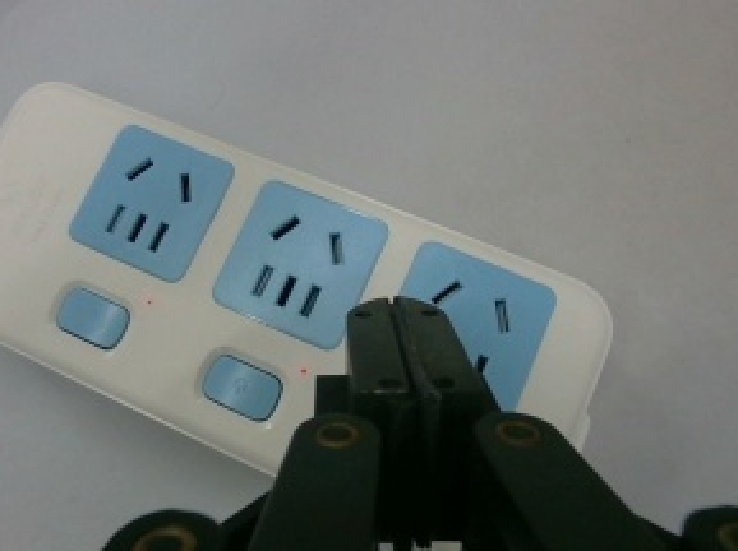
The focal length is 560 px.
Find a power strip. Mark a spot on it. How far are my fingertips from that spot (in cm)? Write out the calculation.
Where the fingertips would meet: at (394, 343), depth ~ 11.4 cm
Power strip: at (164, 264), depth ~ 13.7 cm
Forward = object depth - fingertip depth = 13.7 - 11.4 = 2.3 cm
Right of the fingertips ~ -5.5 cm
Down from the fingertips ~ -1.8 cm
Total distance = sqrt(forward**2 + right**2 + down**2) = sqrt(2.3**2 + (-5.5)**2 + (-1.8)**2) = 6.2 cm
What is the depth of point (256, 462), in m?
0.128
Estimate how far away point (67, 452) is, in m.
0.159
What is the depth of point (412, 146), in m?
0.171
